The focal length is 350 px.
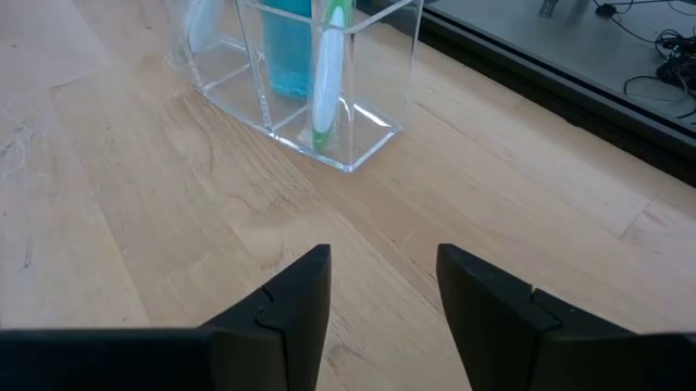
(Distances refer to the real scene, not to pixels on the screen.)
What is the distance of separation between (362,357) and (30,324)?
0.442ft

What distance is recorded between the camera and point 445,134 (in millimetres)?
217

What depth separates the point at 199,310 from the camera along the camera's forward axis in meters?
0.15

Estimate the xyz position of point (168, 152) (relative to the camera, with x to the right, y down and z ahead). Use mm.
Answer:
(-107, -26, 206)

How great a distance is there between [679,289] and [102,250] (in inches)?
10.19

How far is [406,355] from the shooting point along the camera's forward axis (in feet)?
0.44

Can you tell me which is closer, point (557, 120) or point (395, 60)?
point (557, 120)

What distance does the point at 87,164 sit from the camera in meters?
0.20

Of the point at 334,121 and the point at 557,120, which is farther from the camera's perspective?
the point at 557,120

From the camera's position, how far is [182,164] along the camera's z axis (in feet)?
0.66

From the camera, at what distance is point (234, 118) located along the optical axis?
22.7 centimetres

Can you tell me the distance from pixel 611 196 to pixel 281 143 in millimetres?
184

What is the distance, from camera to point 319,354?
0.290 feet

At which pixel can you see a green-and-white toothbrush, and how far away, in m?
[325,75], 0.186 m

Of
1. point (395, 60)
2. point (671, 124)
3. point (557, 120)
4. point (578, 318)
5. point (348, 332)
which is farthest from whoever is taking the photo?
point (395, 60)

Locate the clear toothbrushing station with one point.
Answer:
[325, 98]

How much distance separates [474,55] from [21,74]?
0.34 meters

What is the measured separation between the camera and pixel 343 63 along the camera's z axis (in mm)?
185

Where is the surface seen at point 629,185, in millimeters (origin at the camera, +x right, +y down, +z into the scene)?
(152, -7, 190)
